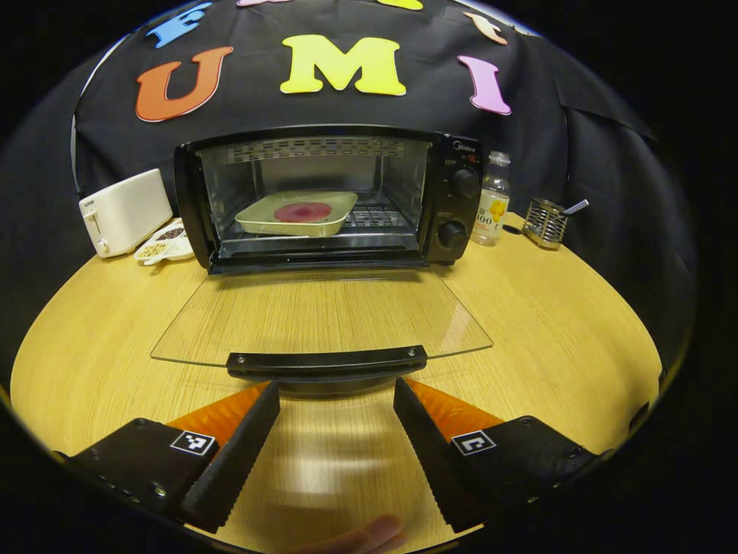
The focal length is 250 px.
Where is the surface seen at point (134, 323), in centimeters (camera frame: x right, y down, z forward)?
(-27.3, 6.2, 18.5)

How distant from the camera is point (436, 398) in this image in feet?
0.37

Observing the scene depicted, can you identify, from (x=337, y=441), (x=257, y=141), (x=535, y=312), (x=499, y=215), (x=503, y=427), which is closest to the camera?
(x=503, y=427)

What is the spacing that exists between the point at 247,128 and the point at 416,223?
520 millimetres

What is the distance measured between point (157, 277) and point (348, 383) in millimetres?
328

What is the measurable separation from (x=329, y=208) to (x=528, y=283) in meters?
0.31

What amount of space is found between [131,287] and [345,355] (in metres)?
0.35

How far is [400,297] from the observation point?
266 millimetres

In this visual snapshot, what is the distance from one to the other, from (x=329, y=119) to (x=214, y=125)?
0.30 m

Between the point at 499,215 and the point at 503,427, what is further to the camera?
the point at 499,215

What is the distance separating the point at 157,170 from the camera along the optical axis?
35.7 centimetres

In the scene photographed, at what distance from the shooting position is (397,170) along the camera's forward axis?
0.35m

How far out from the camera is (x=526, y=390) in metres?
0.16

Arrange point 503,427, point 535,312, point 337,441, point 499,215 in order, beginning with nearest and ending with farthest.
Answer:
point 503,427
point 337,441
point 535,312
point 499,215

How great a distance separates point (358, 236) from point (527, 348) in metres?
0.23

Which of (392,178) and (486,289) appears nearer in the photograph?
(486,289)

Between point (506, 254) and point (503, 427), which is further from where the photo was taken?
point (506, 254)

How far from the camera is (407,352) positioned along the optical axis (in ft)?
0.52

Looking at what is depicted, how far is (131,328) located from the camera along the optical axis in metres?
0.18

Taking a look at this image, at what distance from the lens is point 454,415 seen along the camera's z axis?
9.5 centimetres

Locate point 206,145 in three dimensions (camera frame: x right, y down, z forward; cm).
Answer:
(-15.5, -15.2, 16.9)

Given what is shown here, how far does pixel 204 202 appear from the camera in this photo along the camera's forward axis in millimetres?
210

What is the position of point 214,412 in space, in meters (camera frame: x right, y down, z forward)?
(-0.073, 0.076, 0.085)
